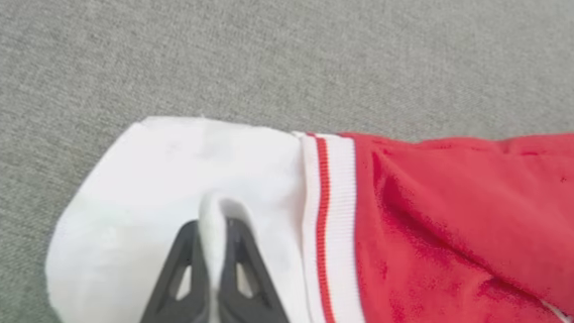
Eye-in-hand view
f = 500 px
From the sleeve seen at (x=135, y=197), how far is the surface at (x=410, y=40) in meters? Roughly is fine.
0.15 metres

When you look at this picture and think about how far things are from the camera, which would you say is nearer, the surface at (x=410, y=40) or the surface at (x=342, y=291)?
the surface at (x=342, y=291)

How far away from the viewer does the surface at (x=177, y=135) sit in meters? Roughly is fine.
0.15 metres

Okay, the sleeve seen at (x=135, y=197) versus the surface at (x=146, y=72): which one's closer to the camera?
the sleeve seen at (x=135, y=197)

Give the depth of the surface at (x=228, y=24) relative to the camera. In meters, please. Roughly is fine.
0.18 metres

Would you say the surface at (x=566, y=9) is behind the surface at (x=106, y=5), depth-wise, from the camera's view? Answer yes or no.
yes

